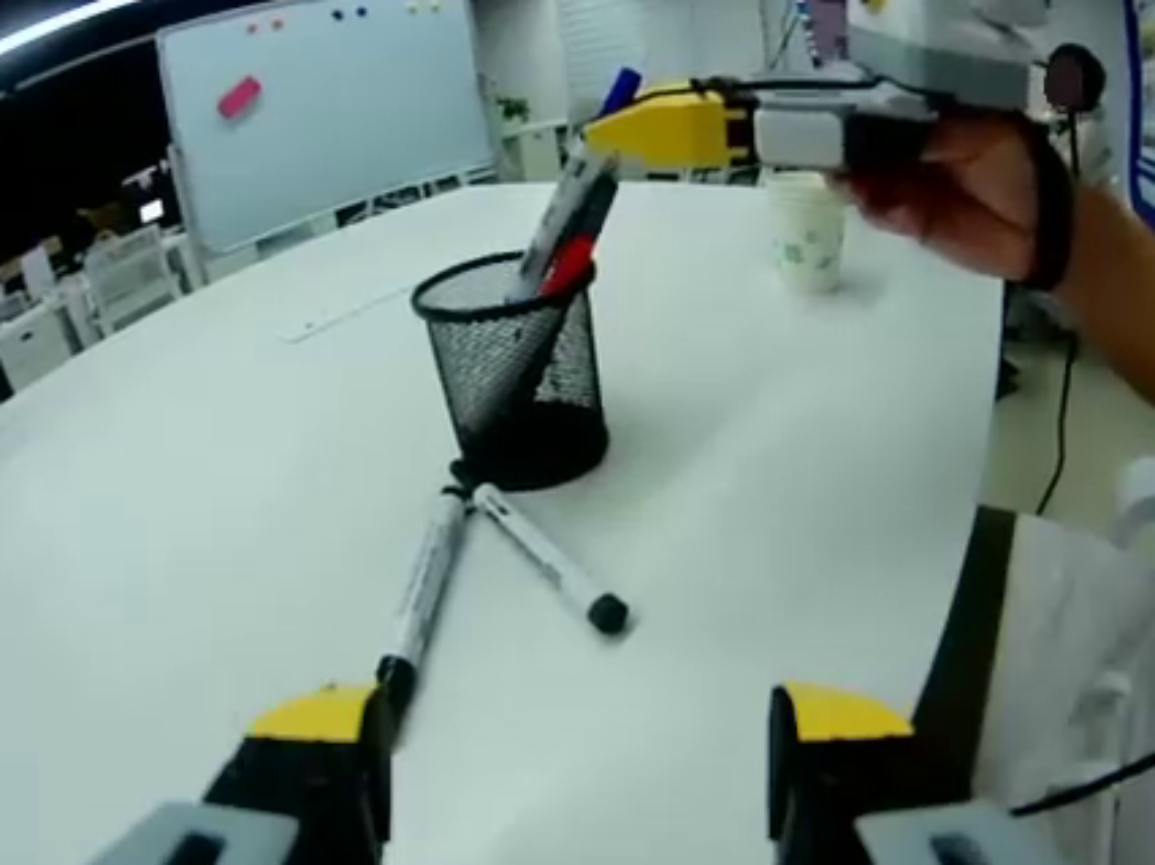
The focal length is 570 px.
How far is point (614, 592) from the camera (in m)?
0.217
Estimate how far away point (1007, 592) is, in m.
0.292
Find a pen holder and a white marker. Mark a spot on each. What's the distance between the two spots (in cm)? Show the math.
Pen holder: pixel (519, 372), depth ~ 24.6 cm
White marker: pixel (562, 570), depth ~ 21.5 cm
Difference in the image plane ~ 8.1 cm
Depth difference = 24.6 - 21.5 = 3.1 cm
Straight-line distance = sqrt(difference in the image plane**2 + depth difference**2) = sqrt(8.1**2 + 3.1**2) = 8.7 cm
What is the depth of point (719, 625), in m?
0.196
